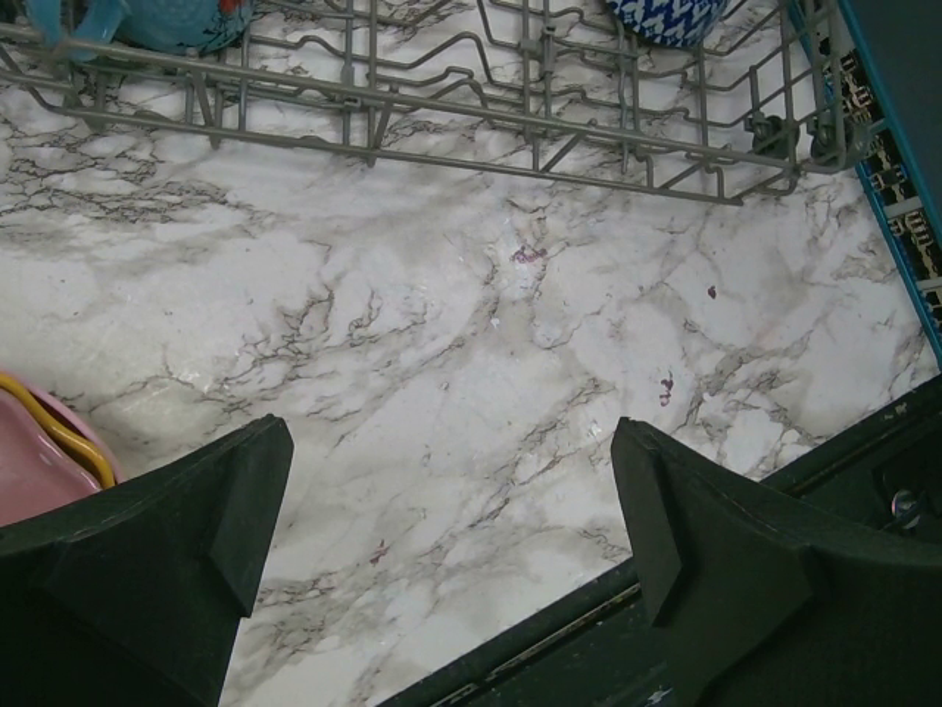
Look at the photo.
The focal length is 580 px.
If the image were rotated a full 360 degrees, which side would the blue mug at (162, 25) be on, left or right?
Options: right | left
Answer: left
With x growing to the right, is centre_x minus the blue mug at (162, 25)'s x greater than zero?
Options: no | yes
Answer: yes
